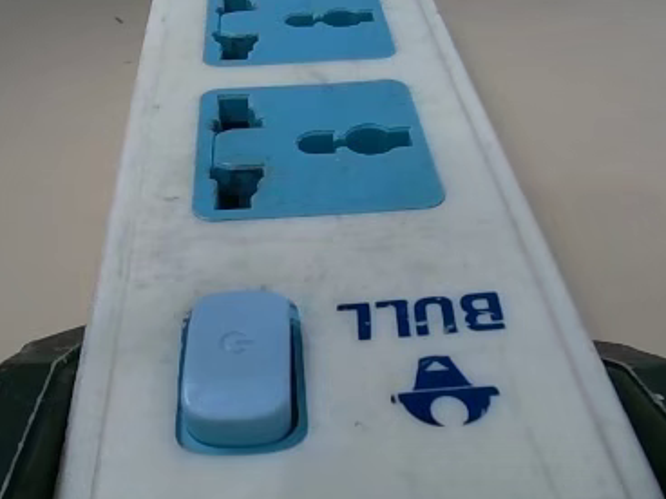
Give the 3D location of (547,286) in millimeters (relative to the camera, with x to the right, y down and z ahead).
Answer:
(23, 4, 80)

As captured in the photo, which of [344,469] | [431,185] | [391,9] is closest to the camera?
[344,469]

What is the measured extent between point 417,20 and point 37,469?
103 millimetres

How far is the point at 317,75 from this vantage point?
115mm

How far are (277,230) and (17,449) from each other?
0.04 m

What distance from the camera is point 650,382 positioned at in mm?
75

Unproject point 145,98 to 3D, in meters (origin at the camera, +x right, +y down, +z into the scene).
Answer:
(-0.030, -0.024, 0.111)

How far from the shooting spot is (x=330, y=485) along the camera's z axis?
0.205 feet

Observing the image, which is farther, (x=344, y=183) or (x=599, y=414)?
(x=344, y=183)

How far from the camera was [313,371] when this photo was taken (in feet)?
0.23

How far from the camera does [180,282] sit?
0.08 meters

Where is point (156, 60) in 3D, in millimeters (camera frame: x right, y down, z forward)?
(-30, -32, 121)

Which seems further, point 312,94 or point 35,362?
point 312,94

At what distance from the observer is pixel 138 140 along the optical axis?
10.1 cm

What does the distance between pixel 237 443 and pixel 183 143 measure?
1.96 inches

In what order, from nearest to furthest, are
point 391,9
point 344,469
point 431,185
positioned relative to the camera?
1. point 344,469
2. point 431,185
3. point 391,9

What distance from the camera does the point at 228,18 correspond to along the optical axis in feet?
0.43

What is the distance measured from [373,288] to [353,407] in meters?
0.02

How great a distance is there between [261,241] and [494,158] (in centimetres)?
3.6

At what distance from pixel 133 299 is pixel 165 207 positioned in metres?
0.02

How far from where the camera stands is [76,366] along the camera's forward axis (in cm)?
7.4

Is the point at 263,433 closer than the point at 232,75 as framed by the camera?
Yes

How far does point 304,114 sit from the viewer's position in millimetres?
106
